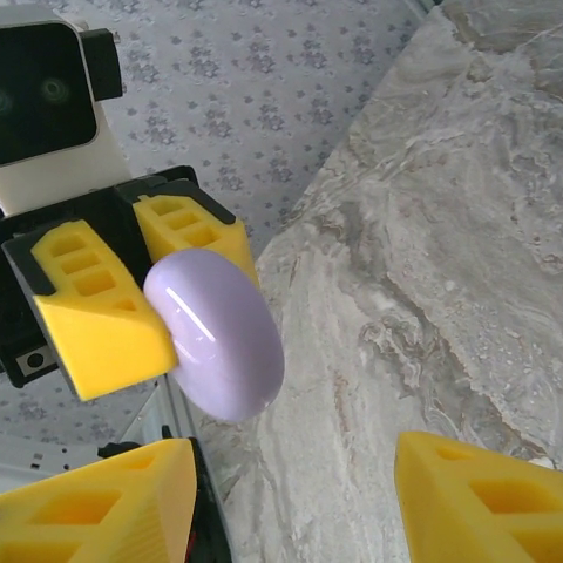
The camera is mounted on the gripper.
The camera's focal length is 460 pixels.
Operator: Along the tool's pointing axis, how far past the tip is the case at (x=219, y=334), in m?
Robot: 0.018 m forward.
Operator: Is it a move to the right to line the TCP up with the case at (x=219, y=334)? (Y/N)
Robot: N
